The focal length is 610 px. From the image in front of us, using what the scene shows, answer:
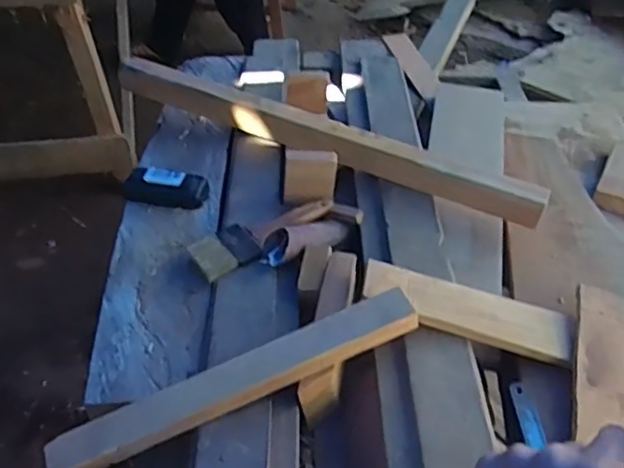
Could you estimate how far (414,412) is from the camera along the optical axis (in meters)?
0.559

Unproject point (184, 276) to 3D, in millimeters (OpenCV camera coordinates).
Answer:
(-145, 48, 693)

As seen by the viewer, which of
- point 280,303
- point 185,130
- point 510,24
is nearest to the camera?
point 280,303

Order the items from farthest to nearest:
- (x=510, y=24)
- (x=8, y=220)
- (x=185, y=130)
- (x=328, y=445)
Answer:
(x=510, y=24) → (x=8, y=220) → (x=185, y=130) → (x=328, y=445)

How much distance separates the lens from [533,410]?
597 mm

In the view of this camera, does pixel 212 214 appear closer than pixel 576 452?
No

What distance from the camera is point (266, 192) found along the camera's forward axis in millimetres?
787

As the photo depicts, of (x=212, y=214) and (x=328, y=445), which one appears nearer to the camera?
(x=328, y=445)

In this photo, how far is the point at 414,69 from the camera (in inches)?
40.11

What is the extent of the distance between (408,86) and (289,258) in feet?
1.432

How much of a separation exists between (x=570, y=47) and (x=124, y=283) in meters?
1.791

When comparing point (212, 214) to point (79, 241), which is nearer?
point (212, 214)

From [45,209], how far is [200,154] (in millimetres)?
977

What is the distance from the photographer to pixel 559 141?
36.88 inches

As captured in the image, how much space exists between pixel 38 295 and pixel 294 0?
167.5cm

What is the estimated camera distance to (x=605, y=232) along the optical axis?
2.499ft

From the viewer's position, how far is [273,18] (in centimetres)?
229.2

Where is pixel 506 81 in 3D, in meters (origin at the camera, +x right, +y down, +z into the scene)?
(0.360, -0.282, 1.133)

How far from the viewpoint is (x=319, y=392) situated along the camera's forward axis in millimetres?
578

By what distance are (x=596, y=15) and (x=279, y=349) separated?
214.7 centimetres

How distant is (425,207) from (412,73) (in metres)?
0.337

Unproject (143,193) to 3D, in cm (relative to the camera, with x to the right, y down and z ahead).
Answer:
(-21.0, -5.1, 76.5)

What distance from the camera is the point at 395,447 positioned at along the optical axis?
1.784 feet
